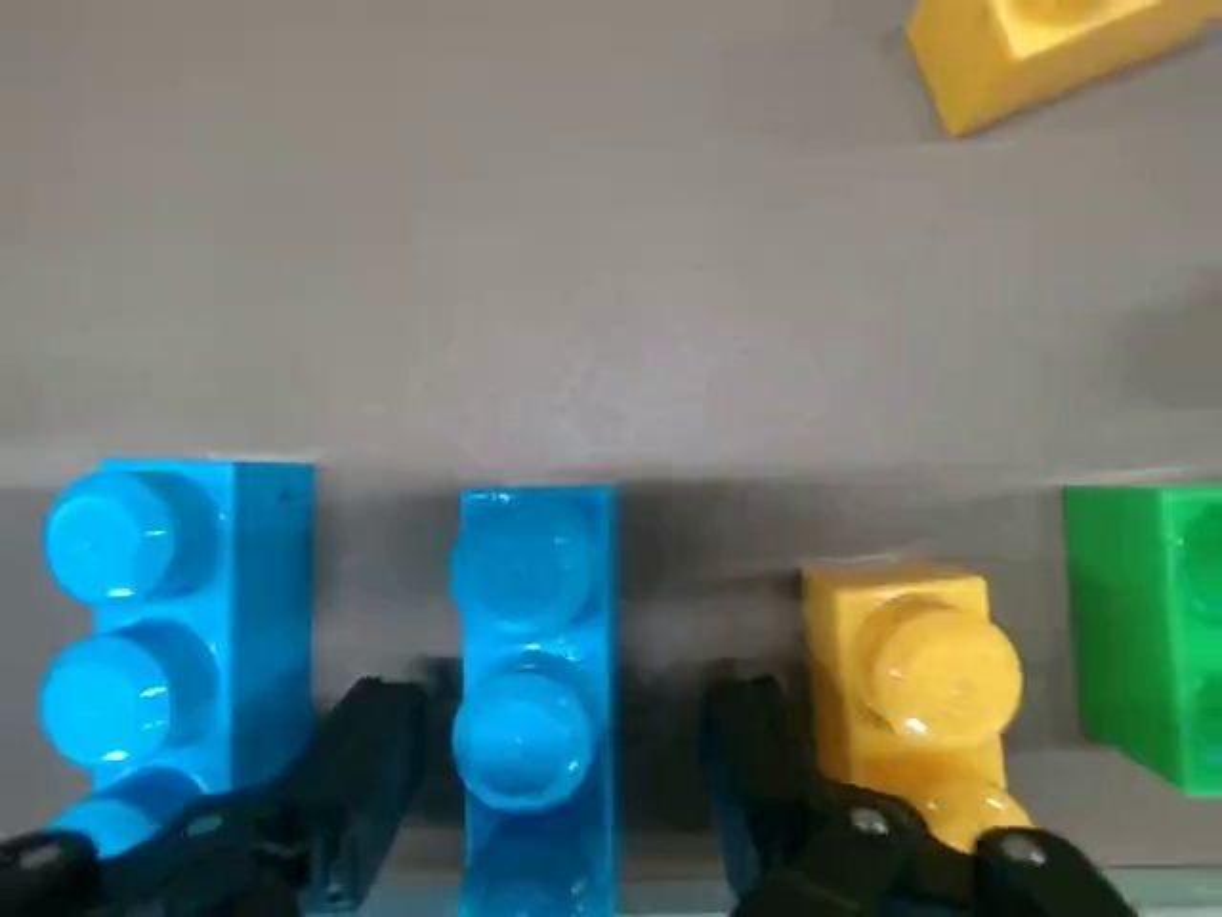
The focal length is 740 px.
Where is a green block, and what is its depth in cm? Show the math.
Pixel: (1146, 633)
Opposite edges: (1142, 488), (1142, 765)
Size in pixels = 765 − 488 = 277 px
True size ≈ 6.2 cm
Depth = focal length × true size / size in pixels = 740 × 6.2 / 277 = 16.6 cm
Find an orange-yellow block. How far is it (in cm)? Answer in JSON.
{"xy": [915, 675], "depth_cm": 13.4}
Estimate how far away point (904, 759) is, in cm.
14.6
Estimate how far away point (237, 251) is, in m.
0.195
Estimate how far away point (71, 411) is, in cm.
19.6
